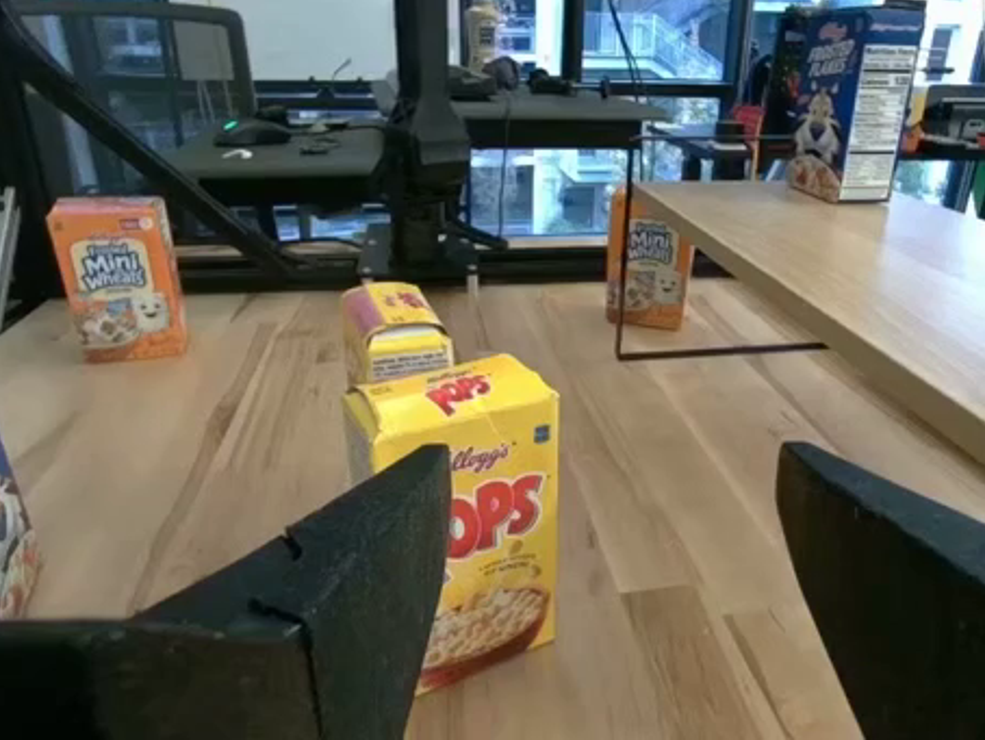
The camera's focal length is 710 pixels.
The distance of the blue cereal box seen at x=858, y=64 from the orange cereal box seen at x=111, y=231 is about 537 mm.
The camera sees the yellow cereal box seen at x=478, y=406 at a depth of 253 mm.
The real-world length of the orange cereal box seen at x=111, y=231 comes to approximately 127 mm.
